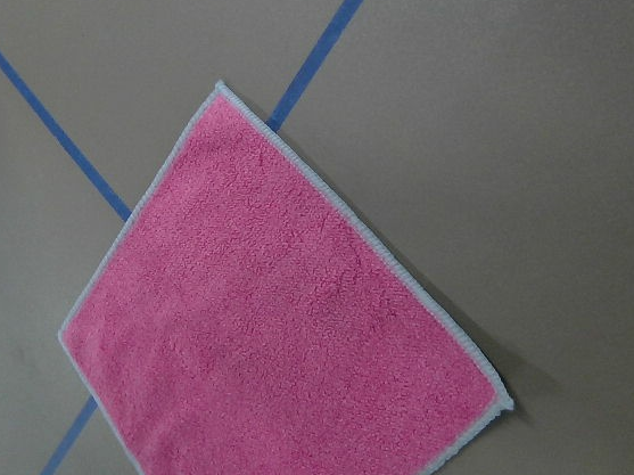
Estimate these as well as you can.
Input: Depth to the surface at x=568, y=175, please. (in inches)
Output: 9.2 in.
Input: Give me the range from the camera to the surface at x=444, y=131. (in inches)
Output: 10.3 in.
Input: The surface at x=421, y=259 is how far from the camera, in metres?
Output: 0.268 m.
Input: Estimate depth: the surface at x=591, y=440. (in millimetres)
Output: 234 mm.
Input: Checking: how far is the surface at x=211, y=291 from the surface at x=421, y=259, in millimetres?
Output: 138 mm.
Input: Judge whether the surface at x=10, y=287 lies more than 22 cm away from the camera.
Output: Yes.
